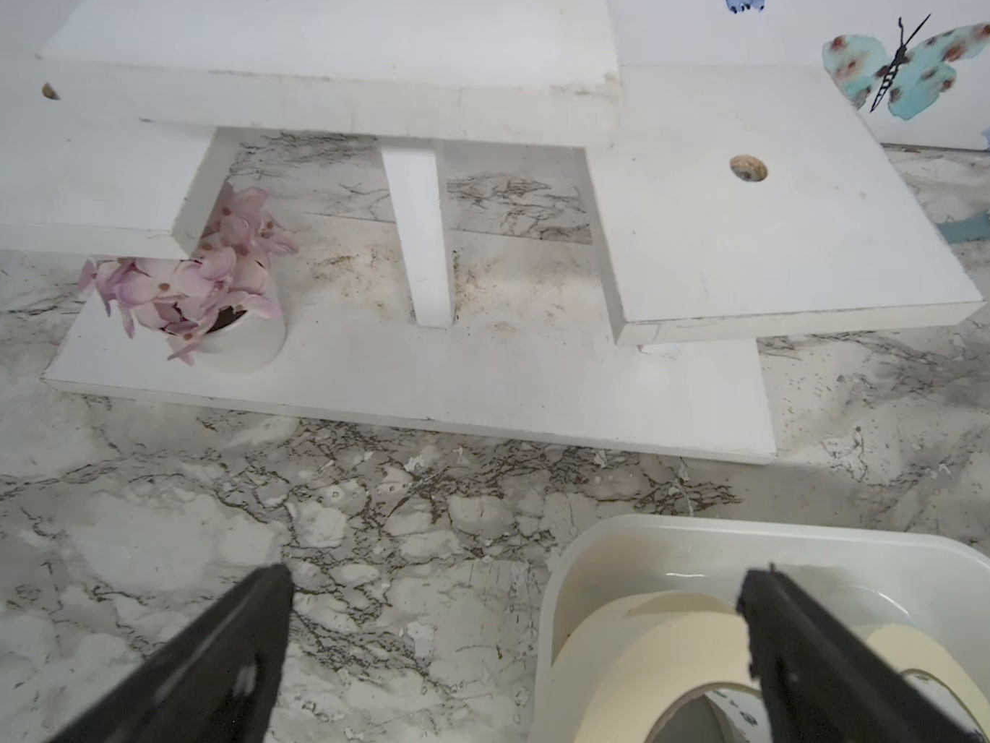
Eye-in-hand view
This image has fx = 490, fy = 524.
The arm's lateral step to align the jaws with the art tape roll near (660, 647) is 4.9 centimetres right.
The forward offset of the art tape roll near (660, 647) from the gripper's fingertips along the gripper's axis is 3.7 centimetres.
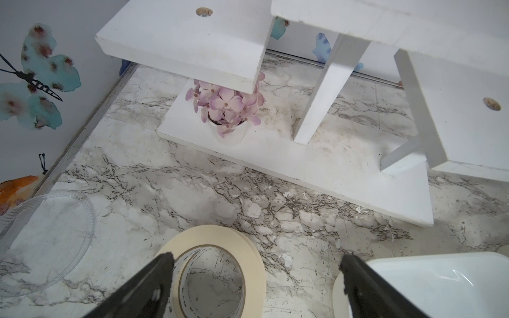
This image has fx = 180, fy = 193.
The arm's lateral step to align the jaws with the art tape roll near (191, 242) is 6.7 centimetres left.
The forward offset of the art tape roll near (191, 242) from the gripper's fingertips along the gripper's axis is 6.8 centimetres.
